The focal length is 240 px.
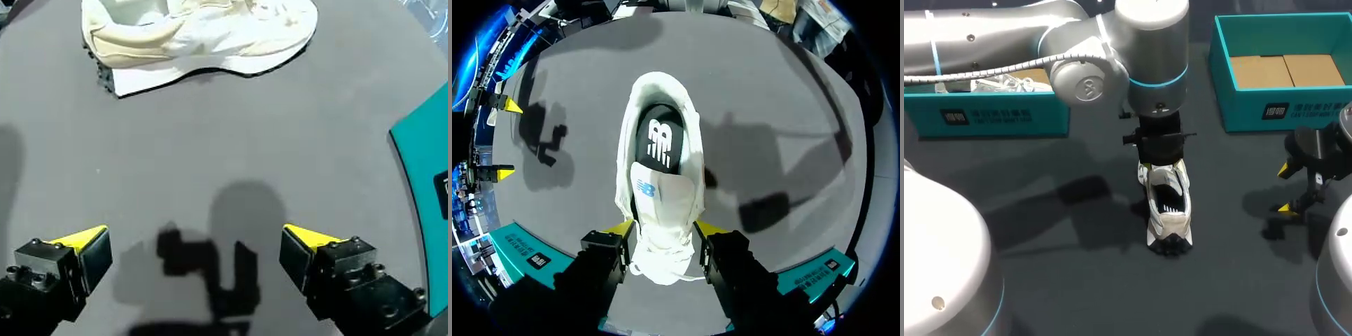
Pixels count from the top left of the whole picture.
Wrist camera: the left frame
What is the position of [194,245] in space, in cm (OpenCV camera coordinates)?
(-2.6, 7.3, 21.5)

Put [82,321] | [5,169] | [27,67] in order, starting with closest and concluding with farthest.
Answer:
1. [82,321]
2. [5,169]
3. [27,67]

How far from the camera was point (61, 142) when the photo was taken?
0.231 meters

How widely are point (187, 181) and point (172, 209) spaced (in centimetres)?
3.1

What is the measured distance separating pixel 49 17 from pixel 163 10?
28.5 centimetres

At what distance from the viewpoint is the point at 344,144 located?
0.253 meters

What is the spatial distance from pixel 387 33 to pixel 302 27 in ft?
0.838

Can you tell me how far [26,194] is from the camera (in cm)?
21.0

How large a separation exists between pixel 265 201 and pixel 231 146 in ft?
0.215

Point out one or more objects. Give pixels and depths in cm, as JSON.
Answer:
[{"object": "shoe", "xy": [203, 27], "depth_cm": 19.8}]

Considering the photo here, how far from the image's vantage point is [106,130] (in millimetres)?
239

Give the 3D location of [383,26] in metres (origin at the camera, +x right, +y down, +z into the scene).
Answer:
(0.325, -0.260, 0.331)

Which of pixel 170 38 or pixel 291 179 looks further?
pixel 291 179

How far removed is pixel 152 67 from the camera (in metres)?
0.232

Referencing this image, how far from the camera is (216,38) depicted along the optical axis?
0.697ft

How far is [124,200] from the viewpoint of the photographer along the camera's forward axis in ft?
0.725

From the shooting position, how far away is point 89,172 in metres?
0.225
